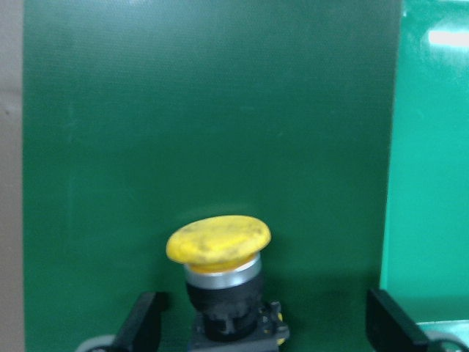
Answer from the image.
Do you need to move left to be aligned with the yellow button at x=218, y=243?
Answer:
yep
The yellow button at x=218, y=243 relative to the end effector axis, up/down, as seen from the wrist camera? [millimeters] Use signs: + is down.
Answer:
-38
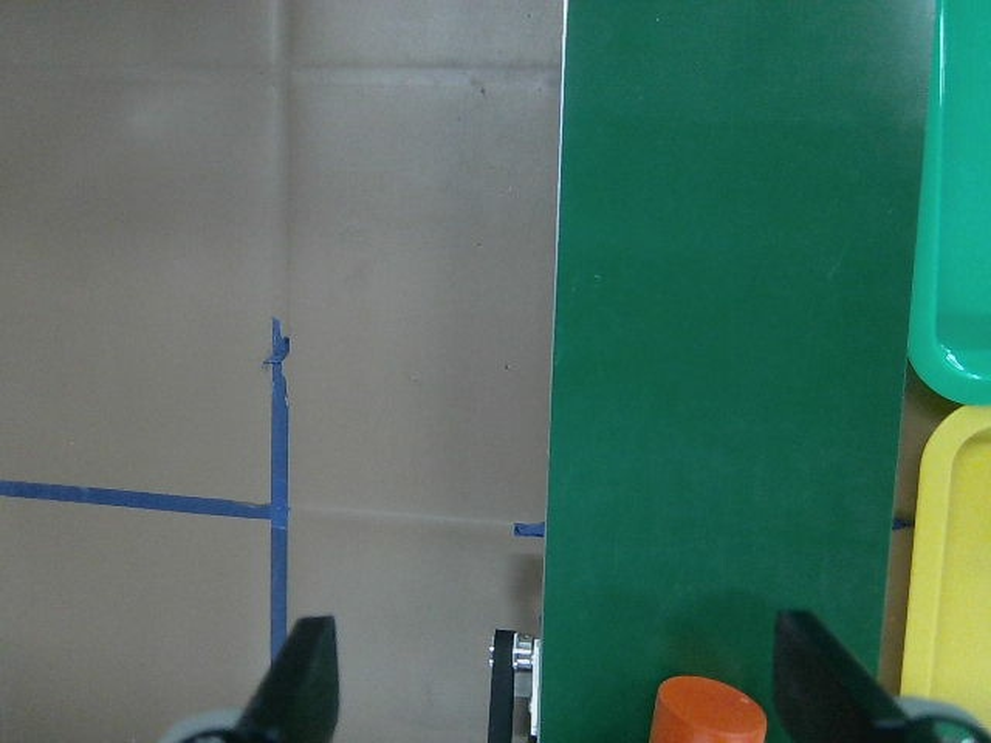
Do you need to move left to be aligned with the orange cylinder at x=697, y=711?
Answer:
nope
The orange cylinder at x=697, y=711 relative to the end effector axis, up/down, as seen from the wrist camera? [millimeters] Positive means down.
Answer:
+98
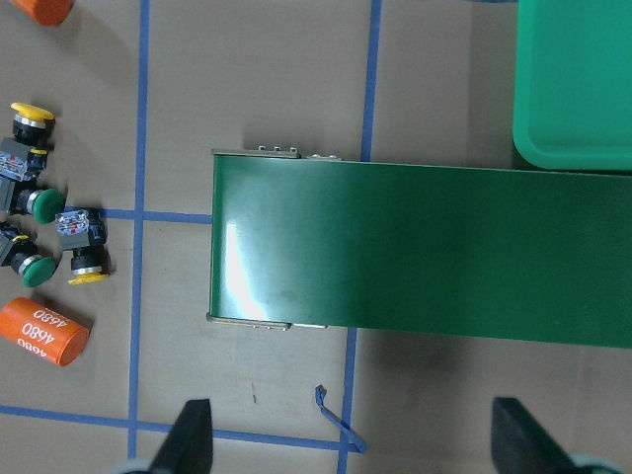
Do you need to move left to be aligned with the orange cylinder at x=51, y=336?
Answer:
yep
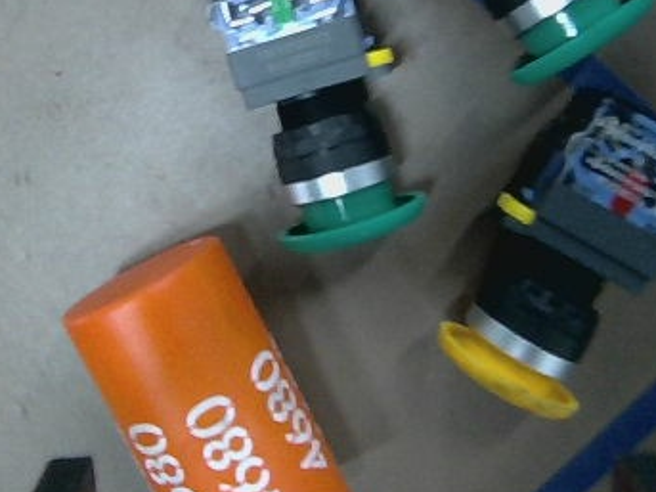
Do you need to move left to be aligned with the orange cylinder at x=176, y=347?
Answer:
yep
